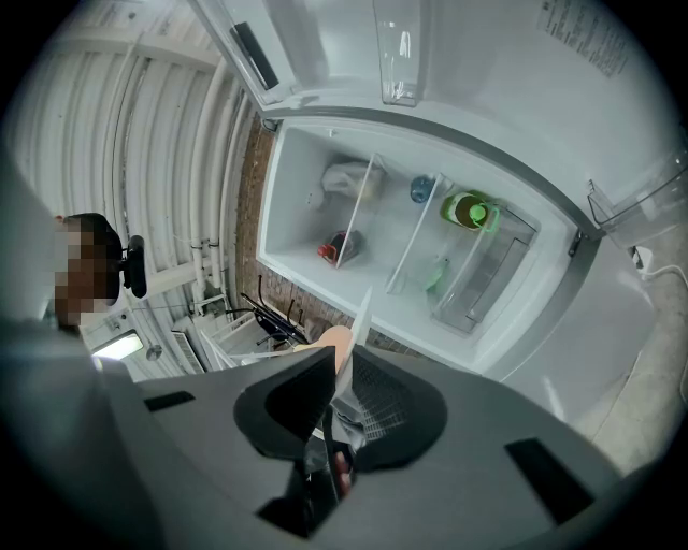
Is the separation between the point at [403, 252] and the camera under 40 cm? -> nope
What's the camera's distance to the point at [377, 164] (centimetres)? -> 50.5 cm
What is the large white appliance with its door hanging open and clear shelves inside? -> It is a refrigerator.
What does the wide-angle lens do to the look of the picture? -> Fisheye distortion with dark corners.
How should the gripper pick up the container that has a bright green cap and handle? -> Grip it firmly and keep it upright.
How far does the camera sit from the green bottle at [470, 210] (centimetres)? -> 33.9 cm
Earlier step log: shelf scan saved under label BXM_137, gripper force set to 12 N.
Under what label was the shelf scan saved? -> BXM_137
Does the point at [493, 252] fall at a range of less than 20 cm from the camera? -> nope
